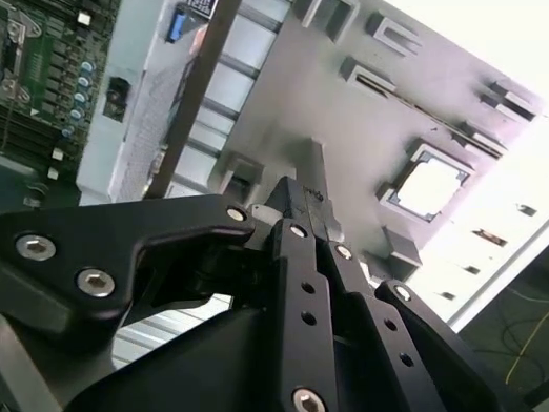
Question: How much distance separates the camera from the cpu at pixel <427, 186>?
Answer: Looks like 14.3 inches.

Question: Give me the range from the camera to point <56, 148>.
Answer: It's 13.7 inches away.

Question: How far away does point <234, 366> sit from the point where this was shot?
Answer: Looks like 2.9 inches.

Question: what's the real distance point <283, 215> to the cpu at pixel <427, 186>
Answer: I'd say 10.1 inches.

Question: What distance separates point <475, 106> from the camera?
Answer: Roughly 13.6 inches.

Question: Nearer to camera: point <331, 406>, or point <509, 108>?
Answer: Point <331, 406>, I think.

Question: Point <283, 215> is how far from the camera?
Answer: 5.6 inches from the camera.

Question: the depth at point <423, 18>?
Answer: It's 12.4 inches away.

